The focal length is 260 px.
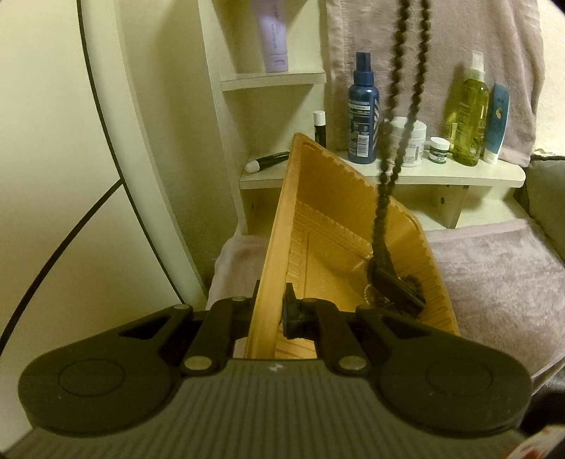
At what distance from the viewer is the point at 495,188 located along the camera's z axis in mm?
405

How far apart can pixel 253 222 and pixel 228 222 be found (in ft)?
0.443

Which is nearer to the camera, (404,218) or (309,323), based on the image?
(309,323)

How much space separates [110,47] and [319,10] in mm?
303

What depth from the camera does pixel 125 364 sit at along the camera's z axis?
0.171 ft

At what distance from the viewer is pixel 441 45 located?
261 mm

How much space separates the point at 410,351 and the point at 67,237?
37.7 centimetres

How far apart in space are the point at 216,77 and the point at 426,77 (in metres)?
0.293

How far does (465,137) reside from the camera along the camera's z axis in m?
0.310

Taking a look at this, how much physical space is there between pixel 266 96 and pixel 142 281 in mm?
393

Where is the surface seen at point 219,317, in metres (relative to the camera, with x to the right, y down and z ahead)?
(-0.020, 0.033, 0.087)

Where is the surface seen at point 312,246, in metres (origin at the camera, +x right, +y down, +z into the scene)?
(0.038, 0.022, 0.274)

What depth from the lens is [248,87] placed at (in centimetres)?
26.3

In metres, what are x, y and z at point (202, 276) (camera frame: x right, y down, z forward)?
(-0.181, 0.128, 0.622)

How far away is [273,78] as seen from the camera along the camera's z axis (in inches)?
10.09

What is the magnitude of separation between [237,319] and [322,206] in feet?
0.798

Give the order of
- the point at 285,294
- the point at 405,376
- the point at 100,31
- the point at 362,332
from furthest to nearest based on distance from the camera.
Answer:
the point at 100,31 > the point at 285,294 > the point at 362,332 > the point at 405,376

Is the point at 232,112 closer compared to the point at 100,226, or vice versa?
the point at 232,112

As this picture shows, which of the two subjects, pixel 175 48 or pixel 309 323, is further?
pixel 175 48

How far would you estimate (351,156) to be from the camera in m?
0.350

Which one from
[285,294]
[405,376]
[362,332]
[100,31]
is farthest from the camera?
[100,31]

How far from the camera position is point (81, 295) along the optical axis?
28.4 centimetres

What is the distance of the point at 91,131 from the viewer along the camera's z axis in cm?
30.6
